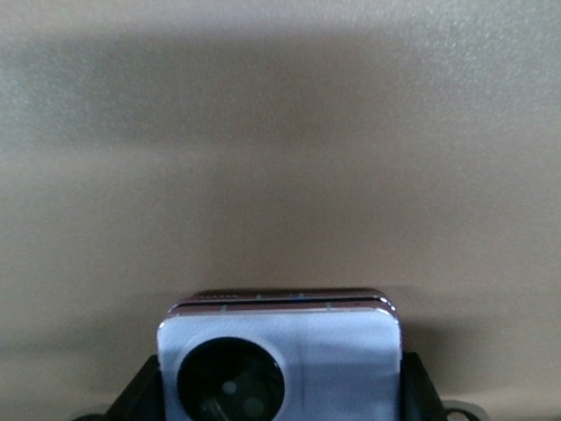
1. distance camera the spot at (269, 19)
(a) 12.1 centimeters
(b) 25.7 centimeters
(a)
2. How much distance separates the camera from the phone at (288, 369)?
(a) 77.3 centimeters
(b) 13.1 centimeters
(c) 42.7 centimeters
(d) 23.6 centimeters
(b)
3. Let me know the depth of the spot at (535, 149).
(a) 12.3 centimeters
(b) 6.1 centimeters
(a)
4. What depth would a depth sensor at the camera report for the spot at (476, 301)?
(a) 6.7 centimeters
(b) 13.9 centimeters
(b)
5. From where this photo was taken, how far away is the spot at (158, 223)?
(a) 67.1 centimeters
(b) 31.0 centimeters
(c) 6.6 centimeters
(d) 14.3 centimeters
(d)
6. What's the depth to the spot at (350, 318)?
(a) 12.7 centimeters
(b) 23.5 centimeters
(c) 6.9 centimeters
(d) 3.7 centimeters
(a)
